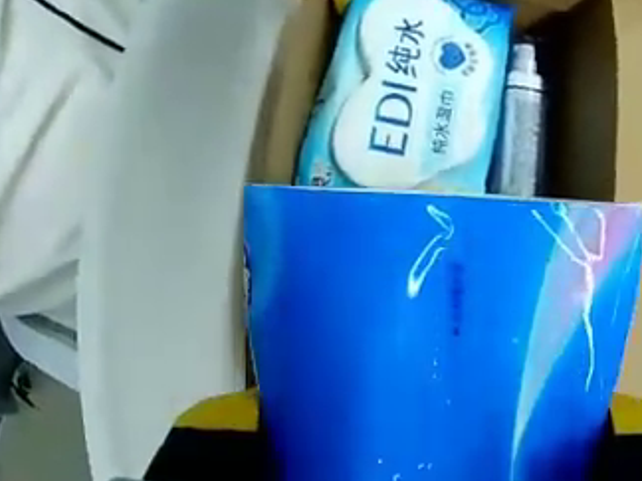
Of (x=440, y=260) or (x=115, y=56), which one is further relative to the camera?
(x=115, y=56)

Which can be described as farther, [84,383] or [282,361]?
[84,383]

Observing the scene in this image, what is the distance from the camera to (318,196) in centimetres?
8.1

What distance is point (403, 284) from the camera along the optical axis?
0.250ft

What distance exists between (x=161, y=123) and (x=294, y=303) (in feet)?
0.748

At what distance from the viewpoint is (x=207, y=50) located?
0.262m

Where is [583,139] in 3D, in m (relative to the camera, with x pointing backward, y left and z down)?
(-0.181, -0.135, -0.052)

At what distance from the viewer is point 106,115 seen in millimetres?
269

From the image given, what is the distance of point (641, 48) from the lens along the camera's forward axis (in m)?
0.151

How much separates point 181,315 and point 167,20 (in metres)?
0.208

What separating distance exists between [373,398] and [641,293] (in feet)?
0.525

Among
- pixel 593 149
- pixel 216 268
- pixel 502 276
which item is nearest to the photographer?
pixel 502 276

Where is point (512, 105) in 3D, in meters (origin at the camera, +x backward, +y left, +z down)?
(-0.214, -0.109, -0.079)

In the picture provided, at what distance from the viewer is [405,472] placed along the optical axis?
77 millimetres

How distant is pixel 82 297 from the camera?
0.885 feet

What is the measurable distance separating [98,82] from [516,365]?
1.021 ft

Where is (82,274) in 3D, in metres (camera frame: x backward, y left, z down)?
(-0.270, 0.178, 0.027)

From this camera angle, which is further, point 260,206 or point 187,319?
point 187,319

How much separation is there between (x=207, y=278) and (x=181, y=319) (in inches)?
1.36

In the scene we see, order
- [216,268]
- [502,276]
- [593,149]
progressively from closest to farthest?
[502,276]
[593,149]
[216,268]

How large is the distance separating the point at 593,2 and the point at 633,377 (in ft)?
0.680

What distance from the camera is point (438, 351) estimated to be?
75 mm

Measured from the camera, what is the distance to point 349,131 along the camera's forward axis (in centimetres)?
19.1
